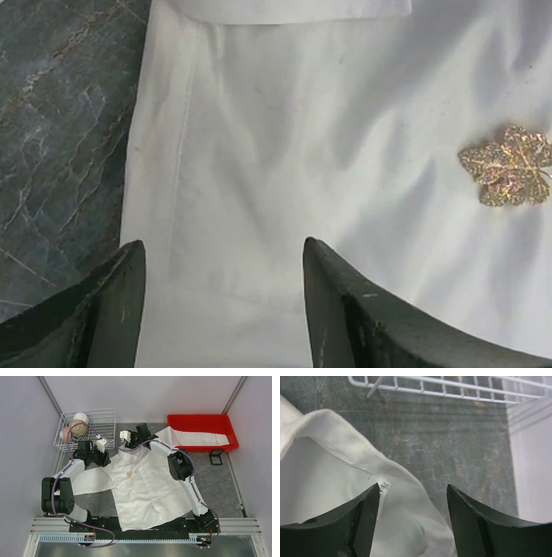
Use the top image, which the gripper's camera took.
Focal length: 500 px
The approach depth from the fingertips to the brooch at <512, 165> is about 7.8 cm.
In the photo, the brooch at <512, 165> is found to the right of the gripper.
